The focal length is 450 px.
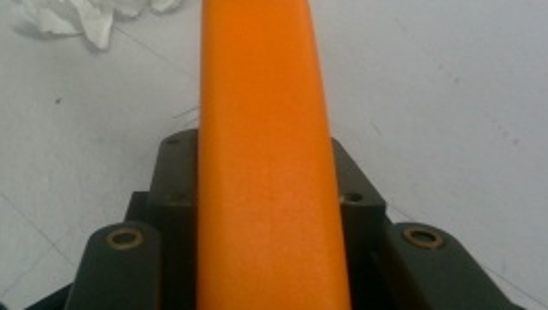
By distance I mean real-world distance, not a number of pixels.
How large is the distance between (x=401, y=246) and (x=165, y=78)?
153 millimetres

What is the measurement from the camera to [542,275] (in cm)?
17.4

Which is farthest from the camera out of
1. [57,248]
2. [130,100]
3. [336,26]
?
[336,26]

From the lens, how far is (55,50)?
0.669 ft

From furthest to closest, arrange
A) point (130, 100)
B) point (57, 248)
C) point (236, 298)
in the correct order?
point (130, 100), point (57, 248), point (236, 298)

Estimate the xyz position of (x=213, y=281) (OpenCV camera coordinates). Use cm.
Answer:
(-0.9, 1.9, 6.9)

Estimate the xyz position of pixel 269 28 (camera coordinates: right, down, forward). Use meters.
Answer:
(-0.001, -0.025, 0.088)

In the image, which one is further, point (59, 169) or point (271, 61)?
point (59, 169)

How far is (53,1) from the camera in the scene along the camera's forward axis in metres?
0.205

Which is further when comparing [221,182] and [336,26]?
[336,26]

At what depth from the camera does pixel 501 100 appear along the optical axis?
209 millimetres

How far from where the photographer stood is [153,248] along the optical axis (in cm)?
6.8

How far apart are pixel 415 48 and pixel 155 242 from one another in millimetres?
183

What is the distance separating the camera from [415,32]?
22.5cm

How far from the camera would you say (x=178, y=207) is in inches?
3.01

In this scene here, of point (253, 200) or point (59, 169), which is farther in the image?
point (59, 169)

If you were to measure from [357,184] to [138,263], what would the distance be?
4.3 centimetres

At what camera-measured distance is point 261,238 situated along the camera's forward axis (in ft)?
0.234

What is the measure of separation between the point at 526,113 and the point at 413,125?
0.048 m

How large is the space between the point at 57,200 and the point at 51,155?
0.071ft

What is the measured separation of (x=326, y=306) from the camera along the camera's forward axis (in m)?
0.068

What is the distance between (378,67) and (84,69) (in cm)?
13.5

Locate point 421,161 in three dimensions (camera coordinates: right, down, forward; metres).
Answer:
(0.058, 0.002, 0.192)
